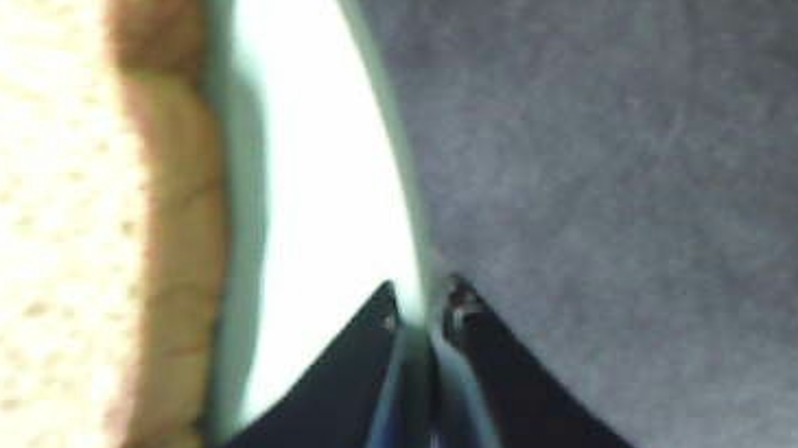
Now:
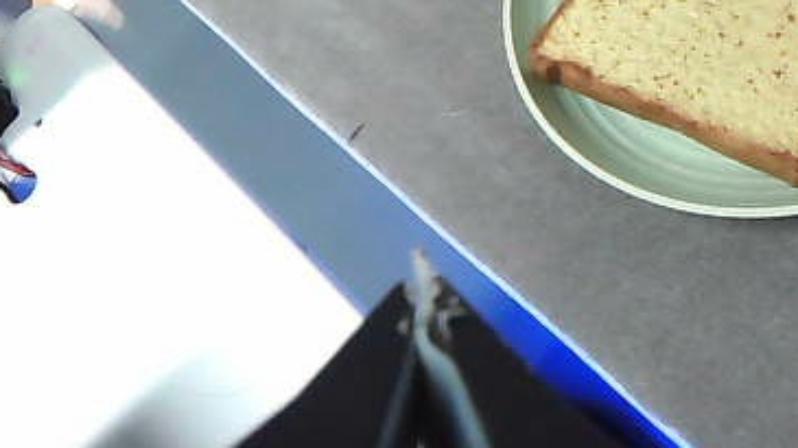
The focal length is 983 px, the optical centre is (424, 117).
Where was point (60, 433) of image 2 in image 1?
out of view
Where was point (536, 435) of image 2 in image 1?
on the gripper
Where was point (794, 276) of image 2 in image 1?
hidden
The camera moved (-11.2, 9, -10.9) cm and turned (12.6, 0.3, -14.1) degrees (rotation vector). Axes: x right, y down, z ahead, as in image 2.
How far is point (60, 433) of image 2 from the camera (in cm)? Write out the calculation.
Match in image 1: out of view, so can't triangulate
Depth ≈ 43.8 cm
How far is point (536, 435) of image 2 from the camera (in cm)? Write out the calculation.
Match in image 1: it moves with the camera, so can't triangulate
Depth ≈ 8.9 cm
